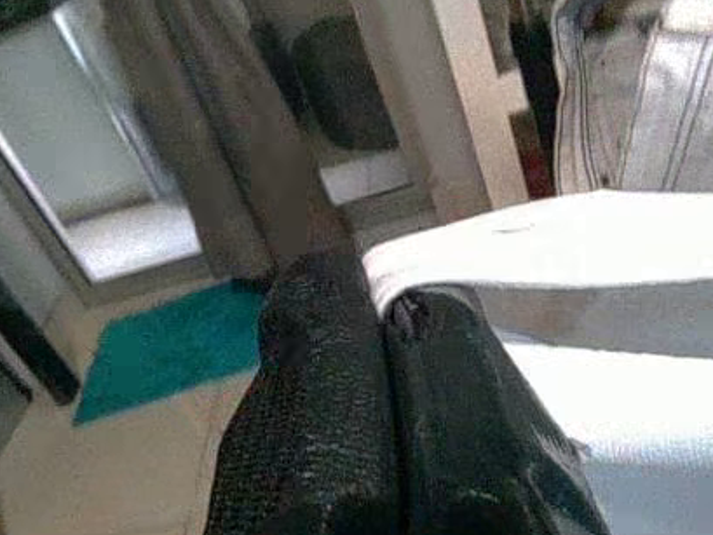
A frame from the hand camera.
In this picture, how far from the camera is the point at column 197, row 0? Approximately 118.5 cm.
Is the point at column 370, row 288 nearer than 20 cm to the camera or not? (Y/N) Y.
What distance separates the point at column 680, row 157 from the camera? Approximately 42.9 cm.
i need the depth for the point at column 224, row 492 Approximately 6.5 cm.
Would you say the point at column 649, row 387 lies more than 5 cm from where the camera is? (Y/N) Y.
